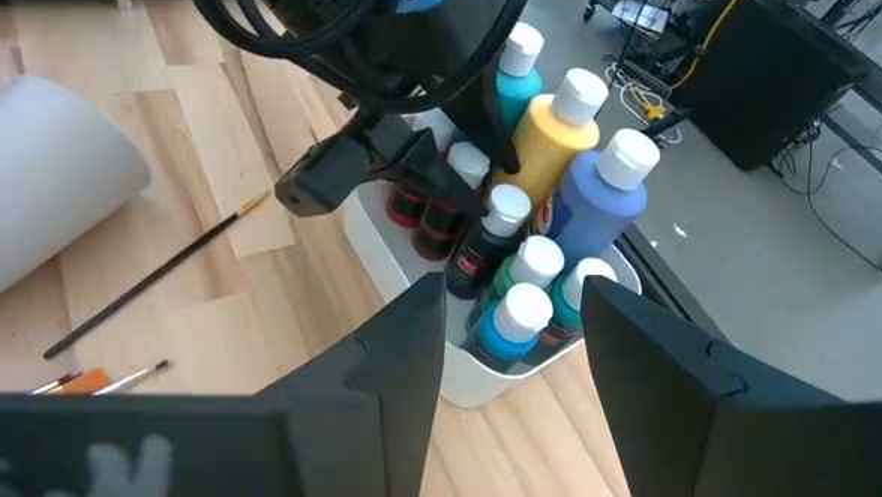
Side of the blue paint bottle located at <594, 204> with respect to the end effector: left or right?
right
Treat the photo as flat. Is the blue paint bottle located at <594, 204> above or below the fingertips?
above
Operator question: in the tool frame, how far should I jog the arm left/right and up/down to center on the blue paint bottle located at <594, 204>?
5.5 centimeters right, 2.6 centimeters down
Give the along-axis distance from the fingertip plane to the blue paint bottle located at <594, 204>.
16.2 centimeters
